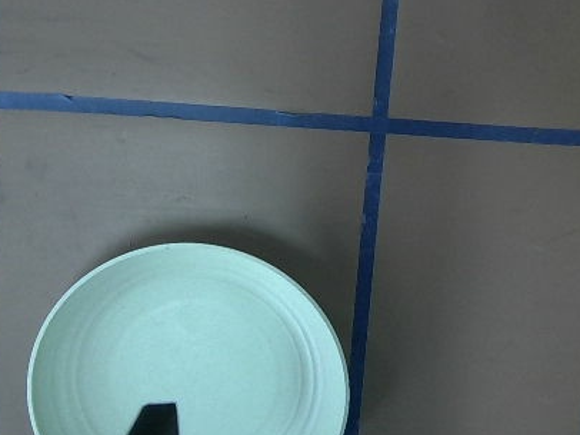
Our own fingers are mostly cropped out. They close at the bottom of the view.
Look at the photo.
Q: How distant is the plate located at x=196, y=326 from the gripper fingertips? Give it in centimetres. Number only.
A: 28.9
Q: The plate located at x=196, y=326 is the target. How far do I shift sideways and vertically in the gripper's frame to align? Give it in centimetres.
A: left by 9.6 and down by 6.6
